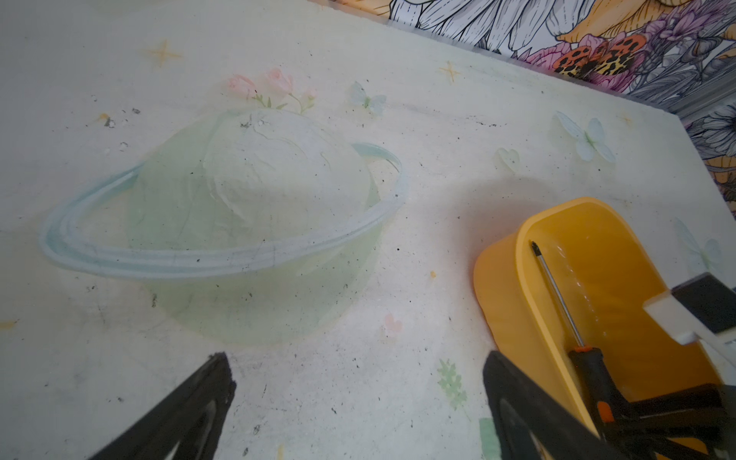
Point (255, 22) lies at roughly 284 mm from the camera.
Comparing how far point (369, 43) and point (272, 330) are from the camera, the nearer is point (272, 330).
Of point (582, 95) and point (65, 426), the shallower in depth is point (65, 426).
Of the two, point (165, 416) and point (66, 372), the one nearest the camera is point (165, 416).
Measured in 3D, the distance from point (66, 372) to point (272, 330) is 114 mm.
